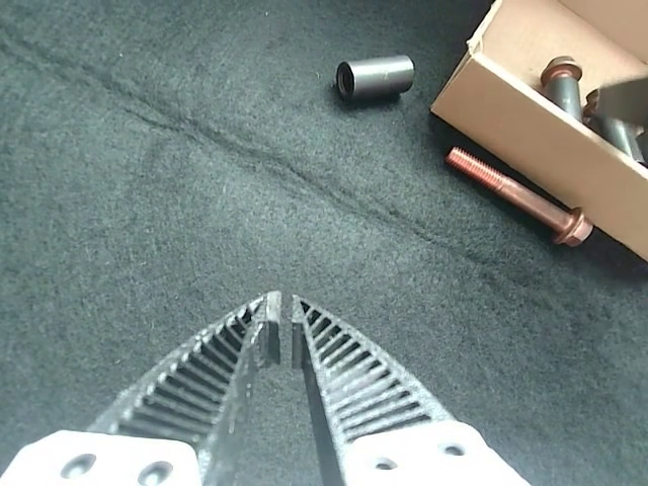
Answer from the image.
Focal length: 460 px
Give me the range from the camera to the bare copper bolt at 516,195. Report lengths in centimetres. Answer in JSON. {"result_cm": 22.3}
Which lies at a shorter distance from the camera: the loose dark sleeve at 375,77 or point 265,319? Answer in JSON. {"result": "point 265,319"}
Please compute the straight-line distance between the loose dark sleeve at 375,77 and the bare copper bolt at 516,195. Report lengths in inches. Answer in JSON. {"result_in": 3.5}
